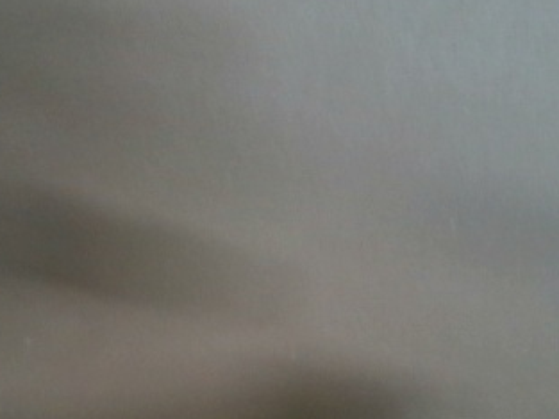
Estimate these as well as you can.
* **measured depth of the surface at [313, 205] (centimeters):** 26.8
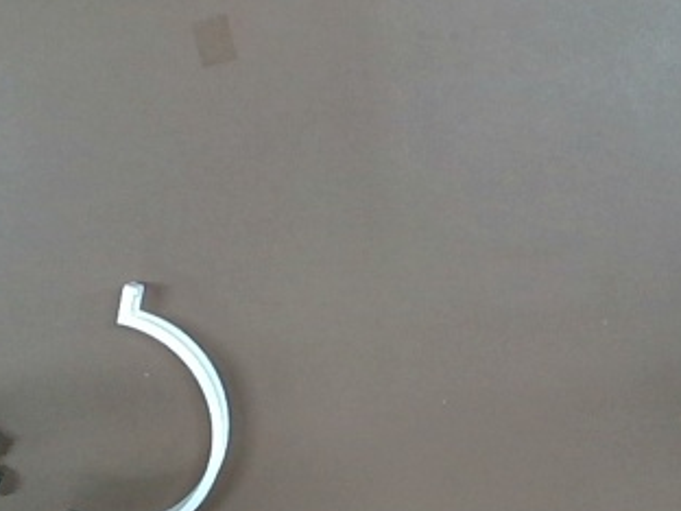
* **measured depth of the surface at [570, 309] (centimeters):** 55.6
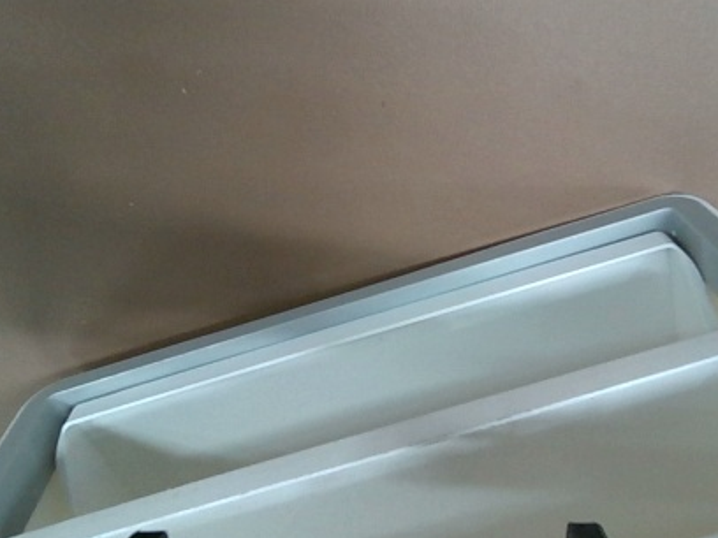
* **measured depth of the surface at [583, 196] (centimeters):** 26.0
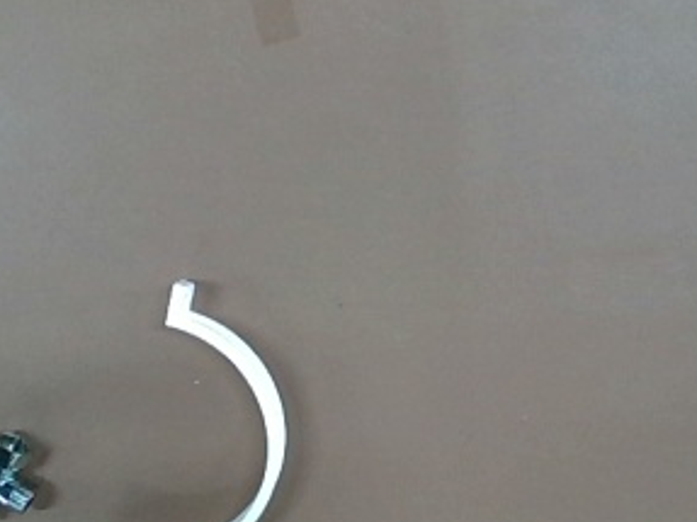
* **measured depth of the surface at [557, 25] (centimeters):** 53.9
